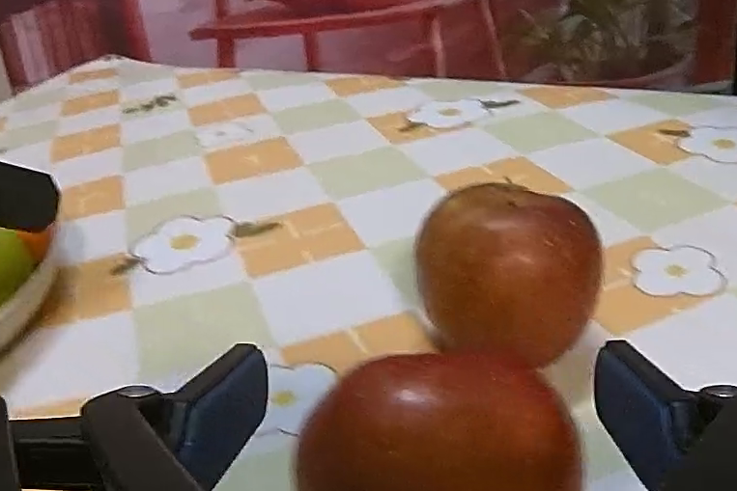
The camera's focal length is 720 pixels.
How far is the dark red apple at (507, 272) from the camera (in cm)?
23.4
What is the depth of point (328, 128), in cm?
47.2
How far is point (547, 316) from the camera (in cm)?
21.7
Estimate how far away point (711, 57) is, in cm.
127.9
